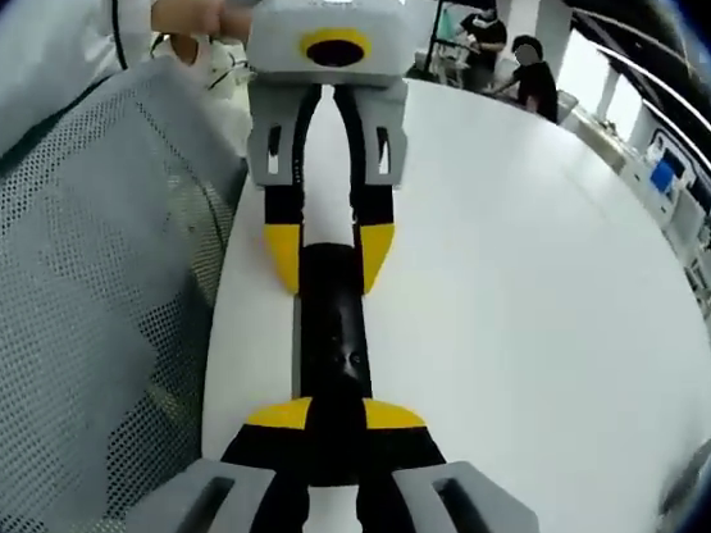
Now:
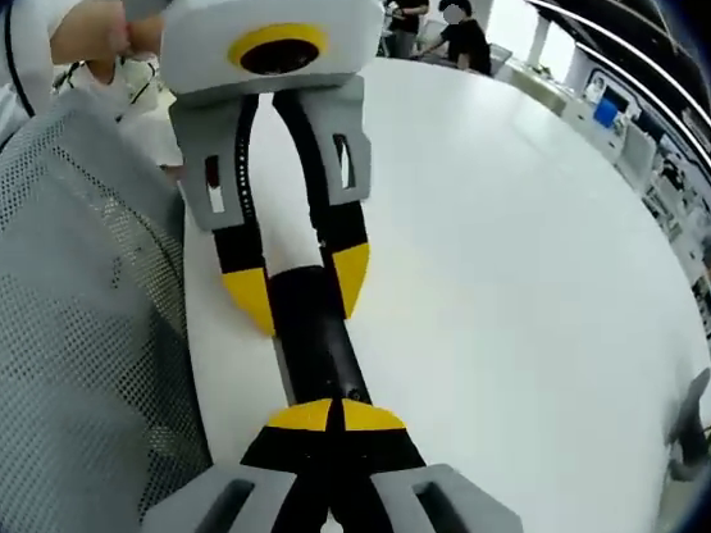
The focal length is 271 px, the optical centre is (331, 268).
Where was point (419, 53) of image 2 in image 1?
[492, 90]
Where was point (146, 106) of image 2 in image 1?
[223, 94]
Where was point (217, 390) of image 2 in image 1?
[229, 329]
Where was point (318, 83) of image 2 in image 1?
[368, 83]
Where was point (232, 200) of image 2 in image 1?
[286, 166]
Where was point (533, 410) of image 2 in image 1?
[530, 432]
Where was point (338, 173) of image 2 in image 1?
[377, 160]
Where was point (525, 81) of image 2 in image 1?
[590, 133]
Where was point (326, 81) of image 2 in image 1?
[374, 81]
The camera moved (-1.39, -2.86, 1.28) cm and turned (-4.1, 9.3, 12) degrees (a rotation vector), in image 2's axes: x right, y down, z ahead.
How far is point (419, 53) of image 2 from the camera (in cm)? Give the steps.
In image 1: (492, 90)
Lens distortion: too large to triangulate
Estimated depth ≈ 161.4 cm
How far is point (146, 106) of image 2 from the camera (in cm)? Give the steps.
In image 1: (223, 94)
Lens distortion: too large to triangulate
Estimated depth ≈ 70.5 cm
